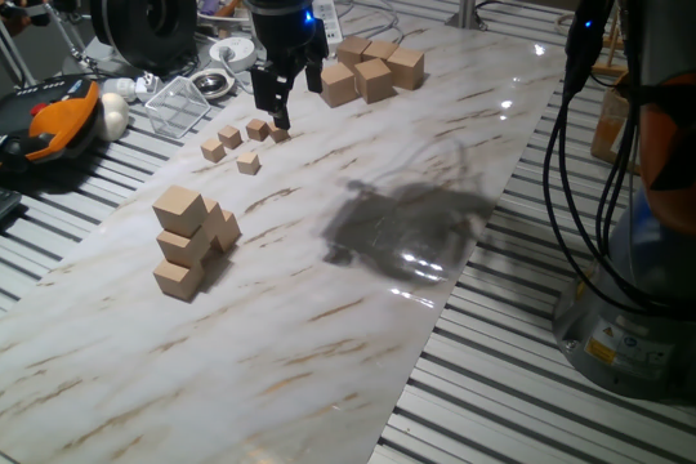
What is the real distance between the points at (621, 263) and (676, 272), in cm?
5.6
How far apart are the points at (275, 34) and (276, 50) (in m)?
0.023
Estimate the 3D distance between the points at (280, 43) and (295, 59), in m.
0.037
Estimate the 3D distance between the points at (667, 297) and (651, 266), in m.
0.037
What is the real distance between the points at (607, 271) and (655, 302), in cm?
6.2
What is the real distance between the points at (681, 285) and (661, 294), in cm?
2.2
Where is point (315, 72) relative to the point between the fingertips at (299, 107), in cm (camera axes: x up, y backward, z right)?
4.9, 0.1, 2.2
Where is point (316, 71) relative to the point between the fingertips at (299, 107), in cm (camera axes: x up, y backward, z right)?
5.0, 0.4, 2.4
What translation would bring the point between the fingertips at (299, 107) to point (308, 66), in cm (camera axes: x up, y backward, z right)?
5.8, 0.2, 1.3
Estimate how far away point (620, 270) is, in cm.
68.2
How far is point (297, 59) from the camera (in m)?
0.759
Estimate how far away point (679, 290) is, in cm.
65.1
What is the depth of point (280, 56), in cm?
73.9
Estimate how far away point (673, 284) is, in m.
0.652
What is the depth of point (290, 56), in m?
0.758
